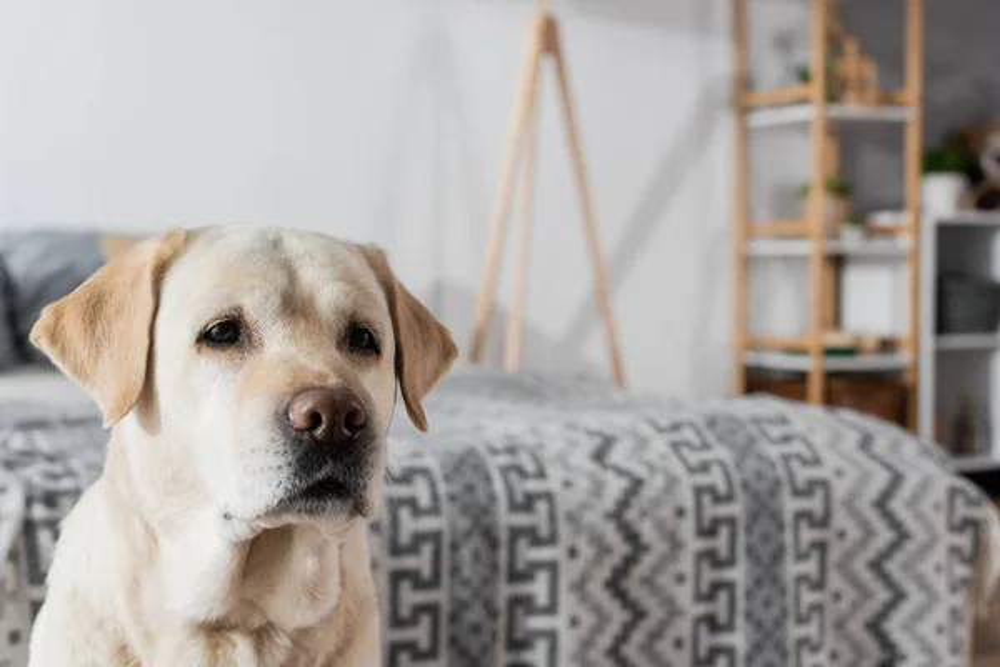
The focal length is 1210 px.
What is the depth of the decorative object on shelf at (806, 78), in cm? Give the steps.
Opposite edges: (796, 79), (838, 79)
Actual size: about 14.9 cm
Size in the image = 838 - 796 = 42 px
Distance from the camera = focal length * actual size / size in the image = 1210 * 14.9 / 42 = 429.3 cm
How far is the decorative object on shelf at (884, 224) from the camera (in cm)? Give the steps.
Opposite edges: (864, 223), (908, 222)
Actual size: about 15.7 cm
Size in the image = sqrt((908 - 864)^2 + (223 - 222)^2) = 44 px
Distance from the camera = focal length * actual size / size in the image = 1210 * 15.7 / 44 = 431.8 cm
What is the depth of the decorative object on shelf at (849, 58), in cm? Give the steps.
Opposite edges: (835, 15), (838, 102)
Actual size: about 30.9 cm
Size in the image = sqrt((838 - 835)^2 + (102 - 15)^2) = 87 px
Distance from the camera = focal length * actual size / size in the image = 1210 * 30.9 / 87 = 429.8 cm
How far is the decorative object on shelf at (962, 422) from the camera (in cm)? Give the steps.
Opposite edges: (964, 395), (963, 455)
Actual size: about 23.2 cm
Size in the image = sqrt((964 - 963)^2 + (455 - 395)^2) = 60 px
Distance from the camera = focal length * actual size / size in the image = 1210 * 23.2 / 60 = 467.9 cm
